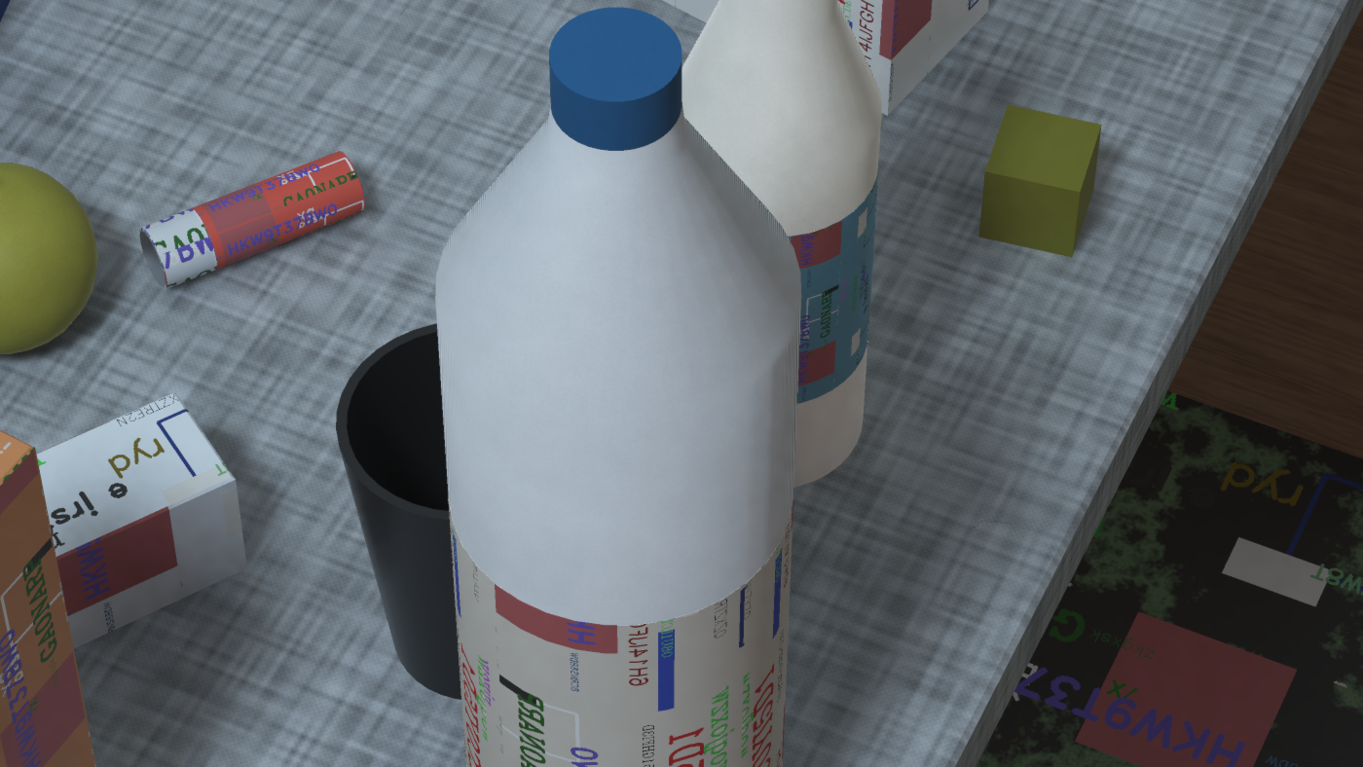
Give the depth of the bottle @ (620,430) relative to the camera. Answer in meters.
0.93 m

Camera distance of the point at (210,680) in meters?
1.16 m

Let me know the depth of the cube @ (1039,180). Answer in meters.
1.25 m

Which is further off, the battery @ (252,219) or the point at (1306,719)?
the point at (1306,719)

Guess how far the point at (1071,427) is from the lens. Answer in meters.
1.23 m

